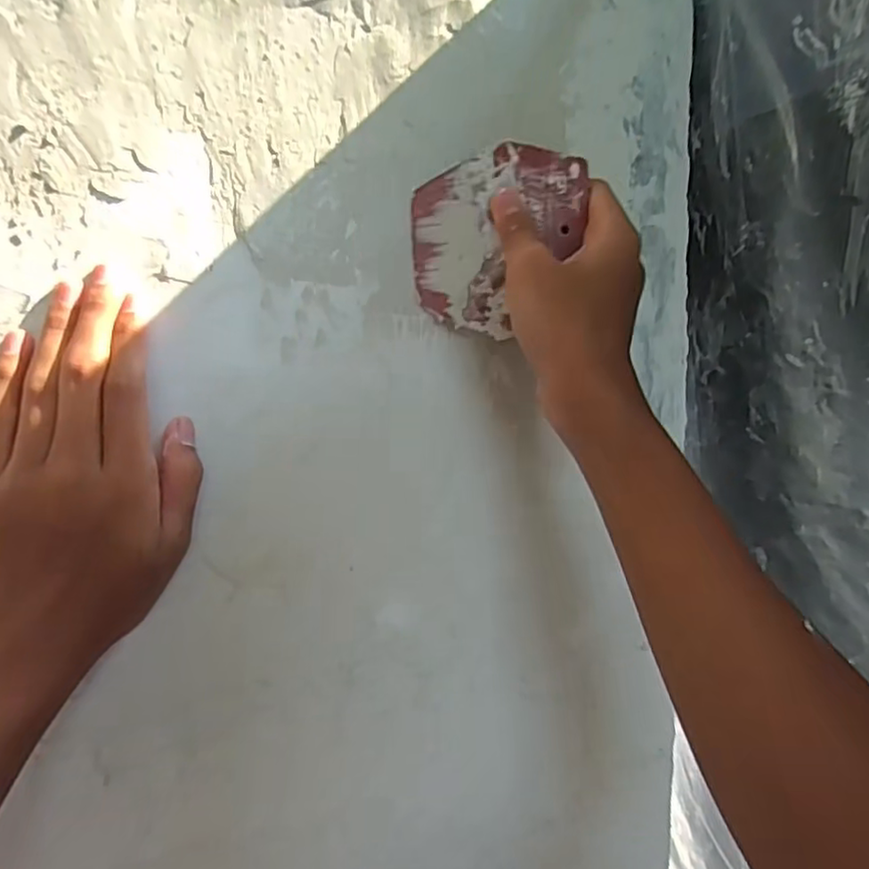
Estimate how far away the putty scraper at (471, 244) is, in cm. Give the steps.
Opposite edges: (501, 142), (501, 341)
Real span ≈ 10.7 cm
Apparent span = 341 − 142 = 199 px
Focal length ≈ 620 px
Distance from the camera = focal length × real span / apparent span = 620 × 10.7 / 199 = 33.3 cm
